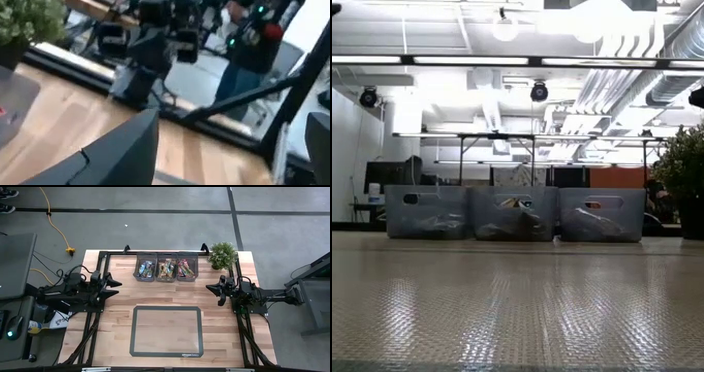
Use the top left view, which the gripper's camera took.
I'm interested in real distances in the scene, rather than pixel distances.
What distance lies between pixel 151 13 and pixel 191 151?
12.16 inches

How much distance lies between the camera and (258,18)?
208.0 cm

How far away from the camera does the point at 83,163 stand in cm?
7.1

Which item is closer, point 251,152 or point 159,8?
point 159,8

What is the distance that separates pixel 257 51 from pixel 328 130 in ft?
7.003

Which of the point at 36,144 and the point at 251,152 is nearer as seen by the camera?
the point at 36,144

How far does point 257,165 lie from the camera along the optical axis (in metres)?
0.806

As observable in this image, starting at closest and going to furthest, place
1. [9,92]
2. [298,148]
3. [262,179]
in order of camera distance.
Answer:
[9,92]
[262,179]
[298,148]

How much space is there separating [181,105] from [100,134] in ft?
0.928

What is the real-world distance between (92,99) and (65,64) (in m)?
0.131

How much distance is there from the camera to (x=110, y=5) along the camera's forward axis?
191.4 centimetres

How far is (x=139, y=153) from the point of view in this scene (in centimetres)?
8.3

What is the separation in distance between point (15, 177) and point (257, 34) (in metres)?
1.868

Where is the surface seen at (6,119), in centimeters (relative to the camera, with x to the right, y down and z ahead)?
(-20.4, 3.5, 46.6)

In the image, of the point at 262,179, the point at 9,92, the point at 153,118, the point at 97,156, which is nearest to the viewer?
the point at 97,156

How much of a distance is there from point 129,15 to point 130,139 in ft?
5.964

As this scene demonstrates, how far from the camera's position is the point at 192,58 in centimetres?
63.1

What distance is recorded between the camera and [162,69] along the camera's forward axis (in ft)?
2.626

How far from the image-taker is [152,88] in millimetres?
818

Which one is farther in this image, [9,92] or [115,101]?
[115,101]

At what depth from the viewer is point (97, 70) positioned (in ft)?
2.904

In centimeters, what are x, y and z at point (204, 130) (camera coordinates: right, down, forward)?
(10.2, 9.6, 83.3)

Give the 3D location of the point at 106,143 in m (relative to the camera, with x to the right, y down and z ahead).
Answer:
(-0.013, 0.012, 0.082)
